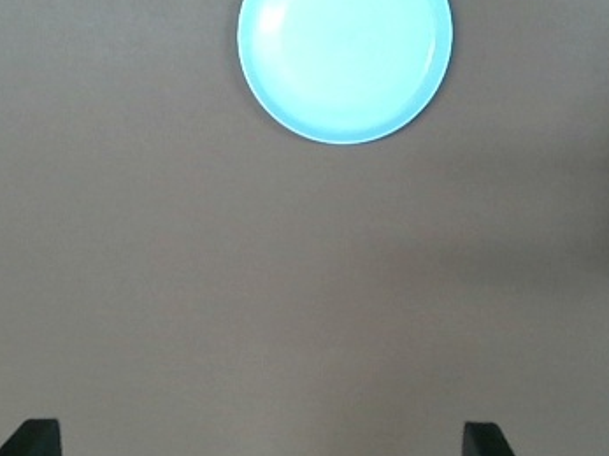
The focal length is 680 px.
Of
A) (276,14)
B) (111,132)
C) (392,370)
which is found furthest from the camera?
(392,370)

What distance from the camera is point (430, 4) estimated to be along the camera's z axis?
57.9cm

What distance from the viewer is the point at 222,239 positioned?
2.127ft

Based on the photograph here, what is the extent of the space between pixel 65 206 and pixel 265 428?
0.970 ft

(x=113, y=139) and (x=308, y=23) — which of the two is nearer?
(x=308, y=23)

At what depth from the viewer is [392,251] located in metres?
0.643

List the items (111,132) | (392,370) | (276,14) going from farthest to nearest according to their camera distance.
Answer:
(392,370), (111,132), (276,14)

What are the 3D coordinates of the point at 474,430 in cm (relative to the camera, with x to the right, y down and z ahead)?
(3.8, 4.6, 15.5)

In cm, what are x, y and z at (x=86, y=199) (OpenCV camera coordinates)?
(-20.7, -2.8, 64.5)

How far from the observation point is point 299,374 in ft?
2.219

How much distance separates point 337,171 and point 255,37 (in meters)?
0.141

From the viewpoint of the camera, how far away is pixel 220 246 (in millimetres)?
650

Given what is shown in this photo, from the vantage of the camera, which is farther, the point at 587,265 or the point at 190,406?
the point at 190,406

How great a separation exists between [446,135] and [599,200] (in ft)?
0.505

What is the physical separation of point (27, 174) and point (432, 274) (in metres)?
0.396

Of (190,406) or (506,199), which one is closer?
(506,199)

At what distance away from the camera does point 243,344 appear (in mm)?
672

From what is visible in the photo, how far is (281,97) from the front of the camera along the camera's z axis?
0.606 m

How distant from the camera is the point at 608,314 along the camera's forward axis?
2.125 feet

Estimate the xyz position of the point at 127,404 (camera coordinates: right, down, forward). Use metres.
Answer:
(-0.179, 0.178, 0.693)

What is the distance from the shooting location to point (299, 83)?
1.981 ft

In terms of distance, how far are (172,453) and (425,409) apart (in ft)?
0.855

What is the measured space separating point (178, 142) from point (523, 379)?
0.403 m
